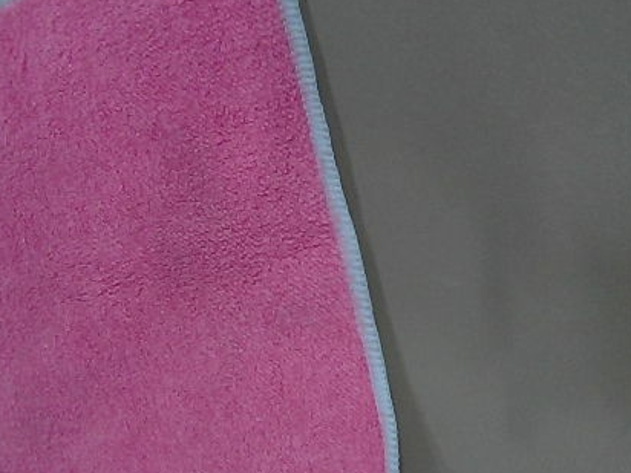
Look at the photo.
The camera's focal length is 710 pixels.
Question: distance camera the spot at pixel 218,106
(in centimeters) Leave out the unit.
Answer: 25.4

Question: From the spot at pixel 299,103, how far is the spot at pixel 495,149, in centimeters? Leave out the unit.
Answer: 6.7

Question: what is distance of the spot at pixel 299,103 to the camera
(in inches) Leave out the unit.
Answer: 9.4

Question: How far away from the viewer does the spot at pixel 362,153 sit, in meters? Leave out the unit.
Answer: 0.235

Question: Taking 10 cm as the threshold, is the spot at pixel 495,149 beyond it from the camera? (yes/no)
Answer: yes

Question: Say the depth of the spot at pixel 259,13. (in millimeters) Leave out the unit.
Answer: 242

